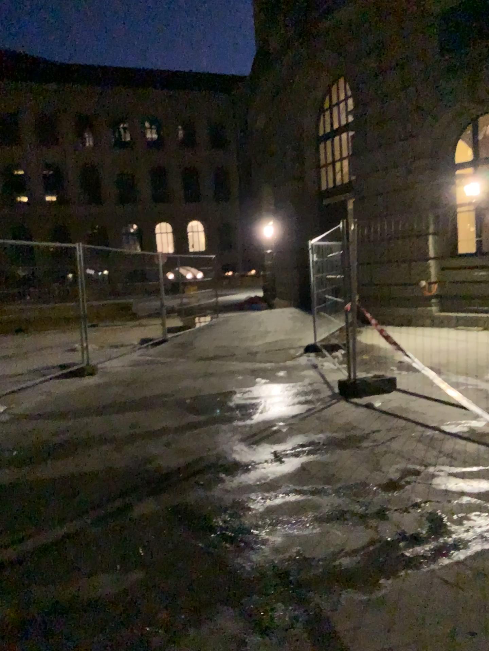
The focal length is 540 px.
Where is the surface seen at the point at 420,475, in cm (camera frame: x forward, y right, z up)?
(361, 117, -105)

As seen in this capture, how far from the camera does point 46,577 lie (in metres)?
2.57

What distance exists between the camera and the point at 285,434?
15.1ft

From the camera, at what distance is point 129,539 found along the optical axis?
9.60 feet

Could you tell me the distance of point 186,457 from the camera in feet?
13.7

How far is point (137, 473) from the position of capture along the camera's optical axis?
3.89 metres

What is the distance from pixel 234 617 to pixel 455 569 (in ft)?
3.47

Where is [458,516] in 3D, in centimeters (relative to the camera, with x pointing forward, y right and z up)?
(303, 120, -110)

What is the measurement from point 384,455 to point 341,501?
849mm

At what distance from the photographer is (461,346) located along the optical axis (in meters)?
4.79

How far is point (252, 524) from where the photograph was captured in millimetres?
3051

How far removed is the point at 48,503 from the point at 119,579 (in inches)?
43.6

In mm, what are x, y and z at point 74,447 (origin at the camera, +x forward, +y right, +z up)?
(4469, -1396, -1066)

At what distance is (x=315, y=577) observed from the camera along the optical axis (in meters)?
2.50

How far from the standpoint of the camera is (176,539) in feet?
9.54
